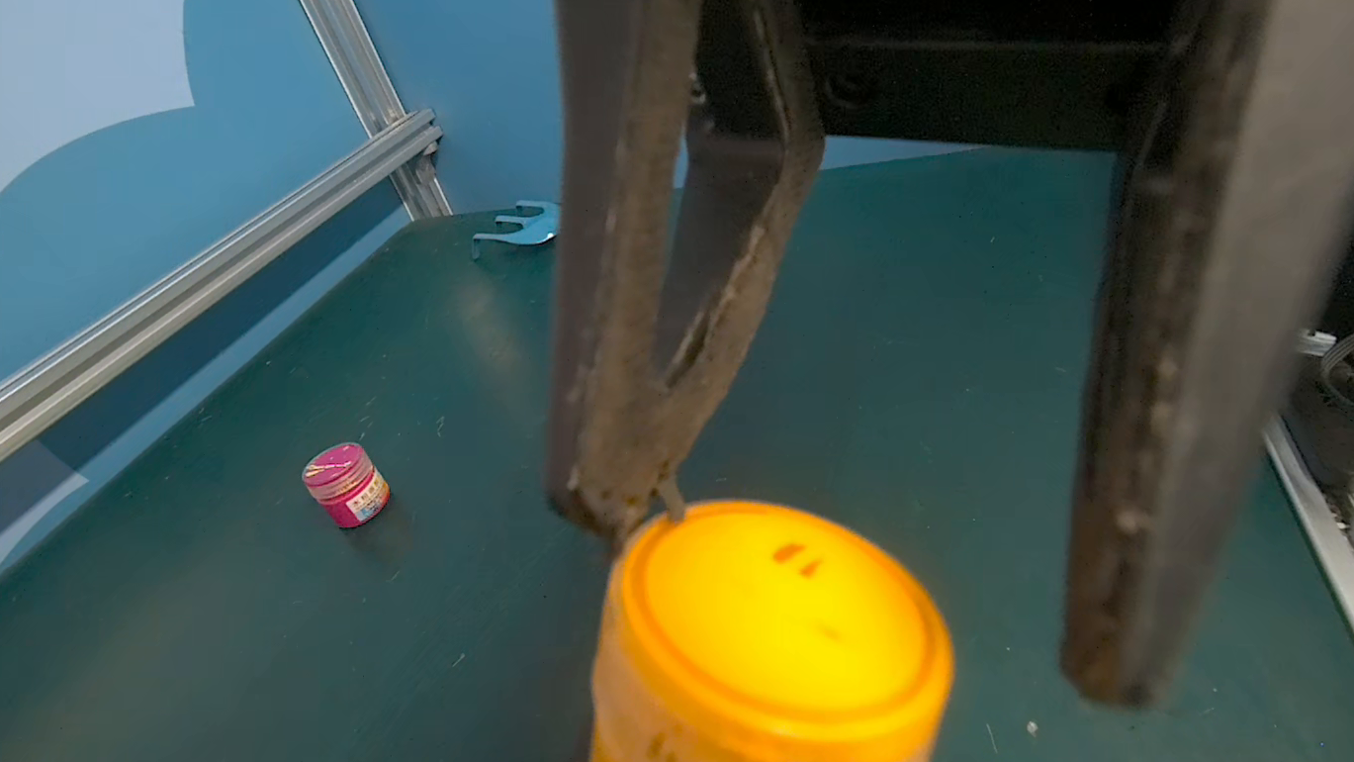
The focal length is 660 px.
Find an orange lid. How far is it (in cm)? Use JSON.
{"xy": [781, 611], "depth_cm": 6.4}
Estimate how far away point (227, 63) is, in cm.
56.6
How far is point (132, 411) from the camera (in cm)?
48.5
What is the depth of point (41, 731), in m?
0.311
